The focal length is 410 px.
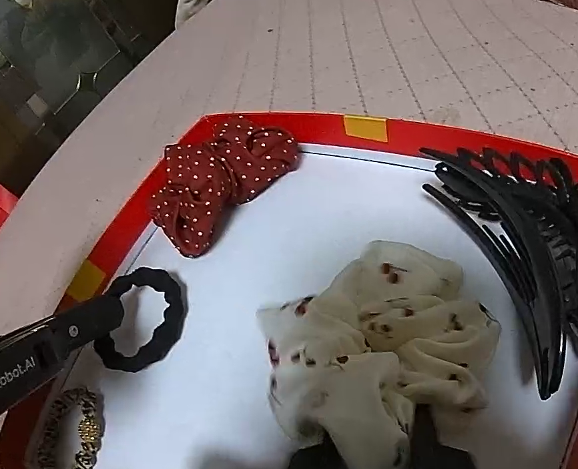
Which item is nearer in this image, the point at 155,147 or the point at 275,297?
the point at 275,297

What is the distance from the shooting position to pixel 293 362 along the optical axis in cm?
11.1

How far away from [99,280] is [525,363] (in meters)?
0.23

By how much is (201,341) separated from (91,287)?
9.7cm

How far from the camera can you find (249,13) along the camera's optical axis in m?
0.49

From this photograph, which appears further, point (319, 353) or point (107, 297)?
point (107, 297)

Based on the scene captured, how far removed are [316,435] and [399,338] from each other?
0.123 ft

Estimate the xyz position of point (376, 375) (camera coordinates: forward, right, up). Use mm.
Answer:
(101, 22, -37)

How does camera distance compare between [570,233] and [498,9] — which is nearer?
[570,233]

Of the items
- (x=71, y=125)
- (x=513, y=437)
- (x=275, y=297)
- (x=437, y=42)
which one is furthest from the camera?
(x=71, y=125)

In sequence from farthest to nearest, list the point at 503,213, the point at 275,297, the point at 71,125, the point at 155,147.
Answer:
1. the point at 71,125
2. the point at 155,147
3. the point at 275,297
4. the point at 503,213

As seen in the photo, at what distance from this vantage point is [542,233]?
12.1cm

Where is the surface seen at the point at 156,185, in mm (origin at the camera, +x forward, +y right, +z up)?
(259, -87, 34)

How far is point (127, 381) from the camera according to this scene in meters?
0.19

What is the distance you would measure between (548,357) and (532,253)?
0.118 feet

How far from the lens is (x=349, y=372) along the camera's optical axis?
0.10 m

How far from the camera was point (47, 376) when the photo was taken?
116 mm

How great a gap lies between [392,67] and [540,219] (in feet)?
0.65

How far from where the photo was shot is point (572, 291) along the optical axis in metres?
0.11

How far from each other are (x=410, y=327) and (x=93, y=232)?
286 mm

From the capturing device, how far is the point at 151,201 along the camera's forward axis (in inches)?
9.78

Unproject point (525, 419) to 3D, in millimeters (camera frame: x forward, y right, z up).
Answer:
(110, 78, -61)

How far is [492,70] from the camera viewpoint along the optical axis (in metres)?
0.24
